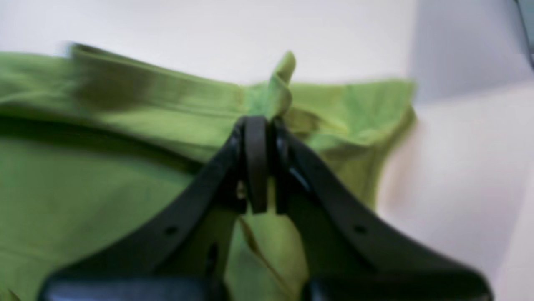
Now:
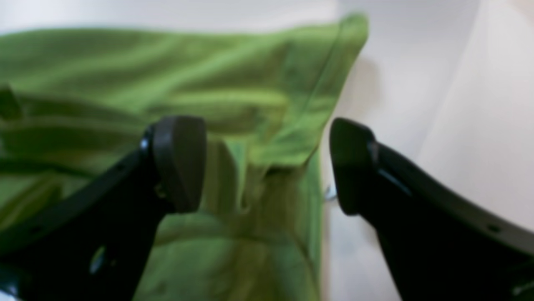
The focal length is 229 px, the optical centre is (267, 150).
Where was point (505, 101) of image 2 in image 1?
out of view
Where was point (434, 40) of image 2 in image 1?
[500, 160]
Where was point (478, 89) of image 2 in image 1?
out of view
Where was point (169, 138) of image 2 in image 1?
moved
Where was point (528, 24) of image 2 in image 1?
out of view
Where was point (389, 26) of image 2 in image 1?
[447, 144]
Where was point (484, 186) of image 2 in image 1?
out of view
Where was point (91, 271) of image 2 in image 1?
on the gripper
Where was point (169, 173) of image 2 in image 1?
moved
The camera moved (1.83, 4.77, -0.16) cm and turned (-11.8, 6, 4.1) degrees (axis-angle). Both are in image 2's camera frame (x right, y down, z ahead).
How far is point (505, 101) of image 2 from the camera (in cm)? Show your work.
Same point in image 1: out of view, so can't triangulate
Depth by eye ≈ 19.2 cm
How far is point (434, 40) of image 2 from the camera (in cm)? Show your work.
Same point in image 1: (500, 160)
Lens distortion: small
Without the rotation = (500, 160) rotated by (11.8, -6, -4.1) degrees = (458, 99)
Shift in y = 99 − 40 = 59 px
Pixels from centre = 99 − 150 = -51 px
Depth = (focal length × move down − pixels from centre × move ahead) ÷ shift = (229 × 4.77 − (-51) × (-0.16)) ÷ 59 = (1092.33 − 8.16) ÷ 59 = 1084.17 ÷ 59 = 18.4 cm
